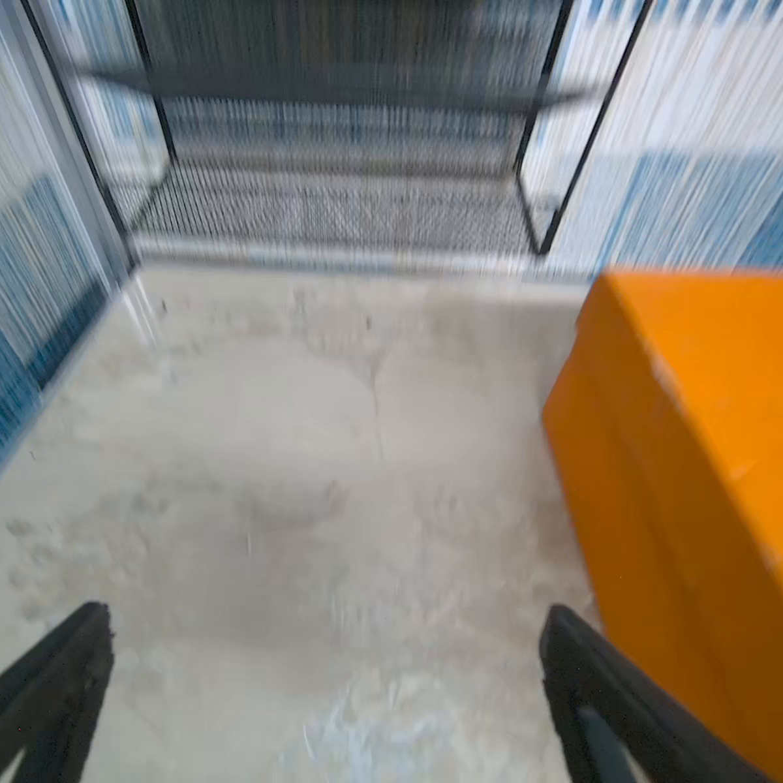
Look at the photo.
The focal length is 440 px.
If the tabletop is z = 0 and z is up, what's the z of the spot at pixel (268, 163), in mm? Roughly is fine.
88 mm
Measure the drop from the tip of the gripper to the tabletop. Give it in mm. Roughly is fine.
147 mm
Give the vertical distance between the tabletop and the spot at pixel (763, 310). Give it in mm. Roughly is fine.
118 mm
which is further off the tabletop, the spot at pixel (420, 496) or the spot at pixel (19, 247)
The spot at pixel (19, 247)
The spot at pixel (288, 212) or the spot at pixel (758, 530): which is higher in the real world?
The spot at pixel (758, 530)
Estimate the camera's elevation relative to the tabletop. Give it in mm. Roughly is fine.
251 mm
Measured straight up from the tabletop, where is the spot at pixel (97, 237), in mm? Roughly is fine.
32 mm
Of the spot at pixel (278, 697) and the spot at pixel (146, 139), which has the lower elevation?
The spot at pixel (278, 697)
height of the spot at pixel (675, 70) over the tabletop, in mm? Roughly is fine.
148 mm
